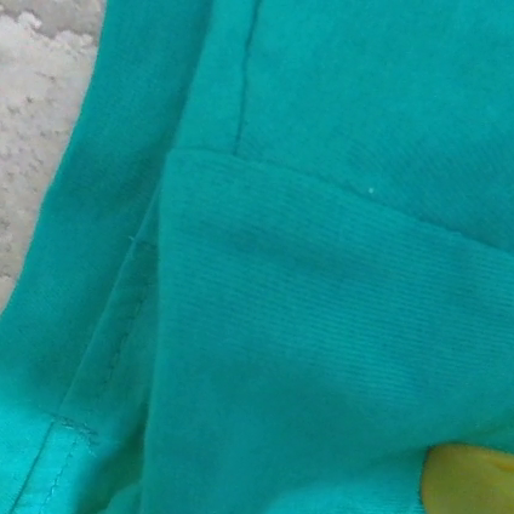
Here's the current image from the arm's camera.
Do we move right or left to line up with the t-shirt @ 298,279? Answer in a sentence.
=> To reach the t-shirt @ 298,279, the hand has to go right.
